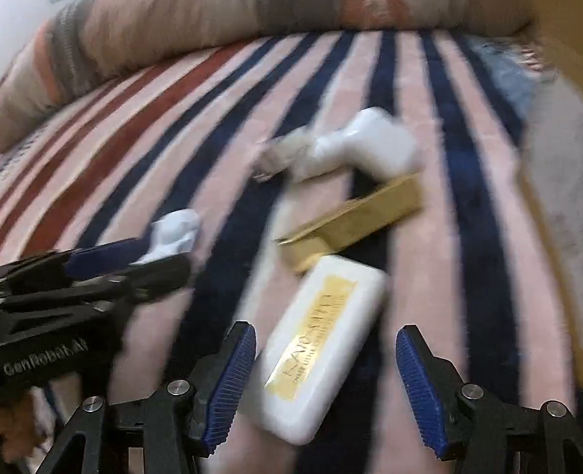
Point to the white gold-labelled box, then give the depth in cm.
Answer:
(323,351), 11.1 cm

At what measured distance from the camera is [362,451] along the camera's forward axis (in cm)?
9.6

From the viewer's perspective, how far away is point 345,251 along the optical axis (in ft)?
0.526

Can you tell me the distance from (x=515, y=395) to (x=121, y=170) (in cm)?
34.8

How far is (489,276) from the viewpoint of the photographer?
0.131 m

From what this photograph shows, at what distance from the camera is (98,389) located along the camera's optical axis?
0.132 m

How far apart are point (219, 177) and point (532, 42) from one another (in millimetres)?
625

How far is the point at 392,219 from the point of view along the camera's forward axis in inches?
6.37

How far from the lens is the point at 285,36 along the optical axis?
505 mm

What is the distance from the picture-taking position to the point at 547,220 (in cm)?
12.9

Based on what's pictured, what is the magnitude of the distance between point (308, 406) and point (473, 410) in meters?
0.061

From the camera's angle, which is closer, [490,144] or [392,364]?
[392,364]

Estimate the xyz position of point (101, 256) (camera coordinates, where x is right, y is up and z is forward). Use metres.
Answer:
(-0.114, -0.010, 0.157)

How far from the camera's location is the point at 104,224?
8.61 inches

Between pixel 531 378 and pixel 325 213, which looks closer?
pixel 531 378

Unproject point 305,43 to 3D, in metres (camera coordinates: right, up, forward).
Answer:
(0.017, 0.337, 0.456)

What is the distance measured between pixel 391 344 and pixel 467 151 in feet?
0.527

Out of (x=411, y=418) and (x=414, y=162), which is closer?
(x=411, y=418)
